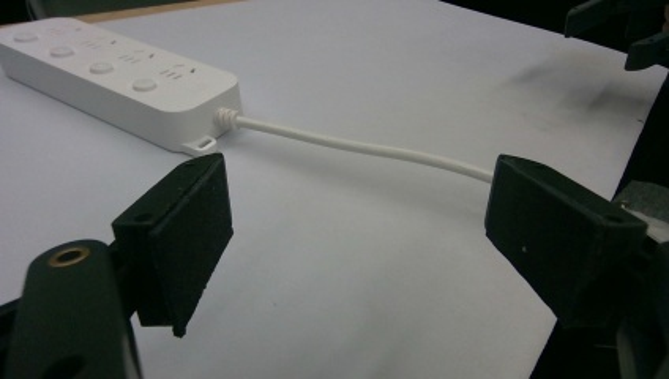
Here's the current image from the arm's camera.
Compared with the strip at x=119, y=81, is the spot at x=46, y=202 farther from the camera?
no
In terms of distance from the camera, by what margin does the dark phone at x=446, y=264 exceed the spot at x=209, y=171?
no dark phone in this image
